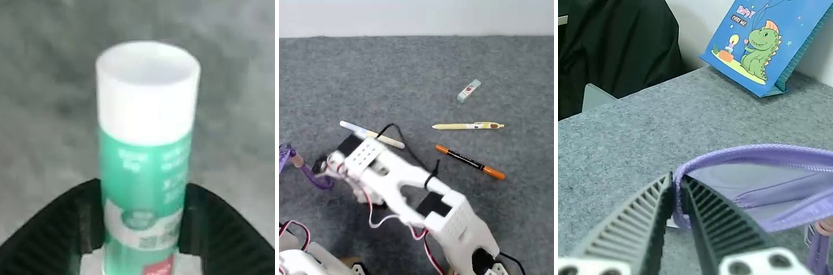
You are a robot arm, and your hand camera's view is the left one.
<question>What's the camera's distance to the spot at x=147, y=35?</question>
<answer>10.7 centimeters</answer>
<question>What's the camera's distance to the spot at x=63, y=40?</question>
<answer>11.3 centimeters</answer>
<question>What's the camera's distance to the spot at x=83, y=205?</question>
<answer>11.5 centimeters</answer>
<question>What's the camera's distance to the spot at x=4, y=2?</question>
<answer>10.9 centimeters</answer>
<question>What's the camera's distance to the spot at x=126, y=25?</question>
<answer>10.7 centimeters</answer>
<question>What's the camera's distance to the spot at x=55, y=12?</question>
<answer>10.8 centimeters</answer>
